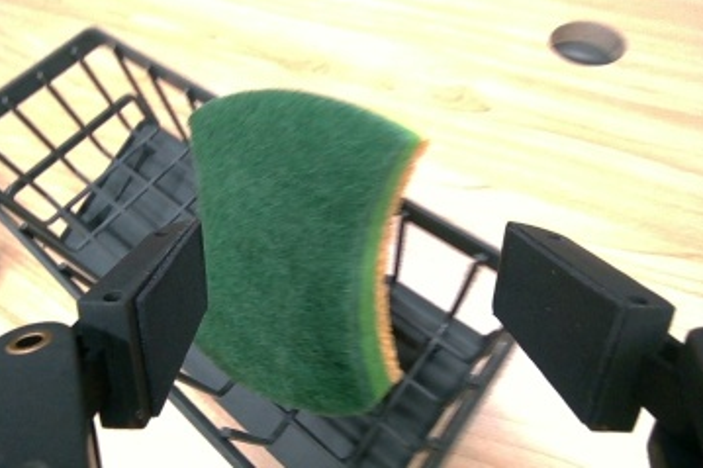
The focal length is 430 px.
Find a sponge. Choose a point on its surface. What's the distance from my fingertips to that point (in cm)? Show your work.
Where the fingertips would meet: at (350, 257), depth ≈ 11.2 cm
Sponge: at (304, 159), depth ≈ 12.1 cm
Ahead = object depth − fingertip depth = 12.1 − 11.2 = 0.9 cm
Right of the fingertips ≈ -1.2 cm
Down from the fingertips ≈ -2.7 cm
Distance = √(ahead² + right² + down²) = √(0.9² + (-1.2)² + (-2.7)²) = 3.1 cm
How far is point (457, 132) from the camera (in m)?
0.28
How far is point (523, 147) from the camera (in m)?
0.27
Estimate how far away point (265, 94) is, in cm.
12.5
